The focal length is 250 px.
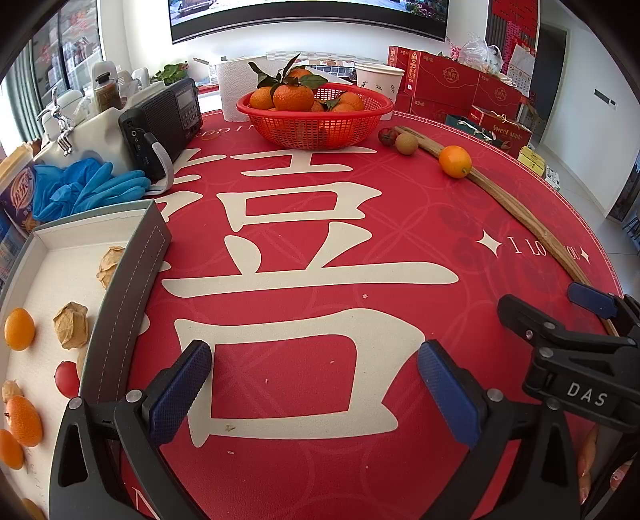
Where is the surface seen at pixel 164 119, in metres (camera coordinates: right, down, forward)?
(-0.159, -0.164, 0.187)

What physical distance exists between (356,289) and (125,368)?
0.454 ft

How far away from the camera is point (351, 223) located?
16.6 cm

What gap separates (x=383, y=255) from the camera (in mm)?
150

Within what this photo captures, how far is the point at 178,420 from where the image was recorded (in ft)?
0.23

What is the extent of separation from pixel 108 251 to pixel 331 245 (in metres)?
0.15

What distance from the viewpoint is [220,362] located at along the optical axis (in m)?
0.11

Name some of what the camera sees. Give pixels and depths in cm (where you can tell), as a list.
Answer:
- paper roll (236,90): 26.0 cm
- small red tomato (387,136): 22.9 cm
- white-lined box (52,280)
- black radio (162,124): 18.7 cm
- kiwi (406,143): 21.7 cm
- loose orange (455,161): 19.0 cm

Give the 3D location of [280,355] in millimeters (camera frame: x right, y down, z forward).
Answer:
(-16, 39, 113)

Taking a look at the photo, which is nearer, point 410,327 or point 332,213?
point 410,327

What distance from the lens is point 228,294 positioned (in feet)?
0.44

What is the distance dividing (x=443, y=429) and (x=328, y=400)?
0.06 metres

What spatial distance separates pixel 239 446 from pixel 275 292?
0.08m

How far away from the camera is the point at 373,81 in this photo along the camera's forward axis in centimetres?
25.0

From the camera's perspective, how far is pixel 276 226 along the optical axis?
164 mm

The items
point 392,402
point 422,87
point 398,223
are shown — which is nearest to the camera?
point 392,402

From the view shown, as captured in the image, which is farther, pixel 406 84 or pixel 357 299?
pixel 406 84

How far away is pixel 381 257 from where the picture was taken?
14.8cm
